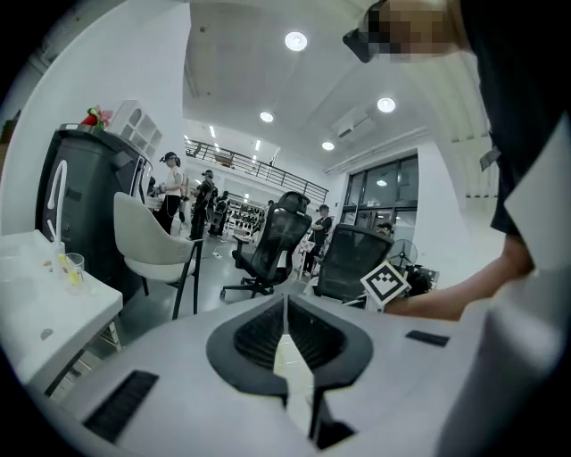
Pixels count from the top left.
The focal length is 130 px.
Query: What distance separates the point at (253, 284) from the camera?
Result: 1.394 meters
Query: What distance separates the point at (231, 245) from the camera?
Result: 3.568 meters
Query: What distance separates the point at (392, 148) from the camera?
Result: 3.753 meters
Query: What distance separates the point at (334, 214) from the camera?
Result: 6.050 meters
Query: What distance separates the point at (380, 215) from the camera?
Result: 4.282 meters
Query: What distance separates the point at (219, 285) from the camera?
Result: 1.425 meters
